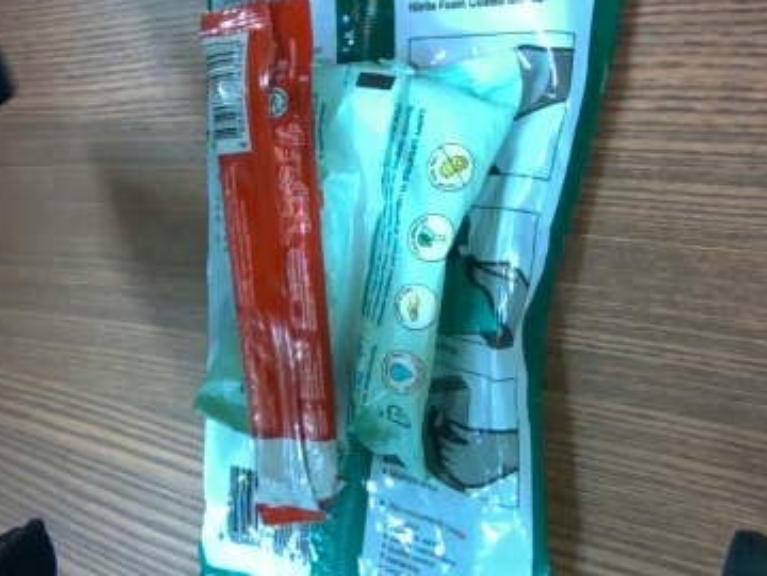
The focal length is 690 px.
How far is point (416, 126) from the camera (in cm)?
18.2
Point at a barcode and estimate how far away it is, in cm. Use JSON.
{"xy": [226, 48], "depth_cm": 18.7}
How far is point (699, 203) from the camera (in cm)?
18.5
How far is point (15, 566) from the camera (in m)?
0.085
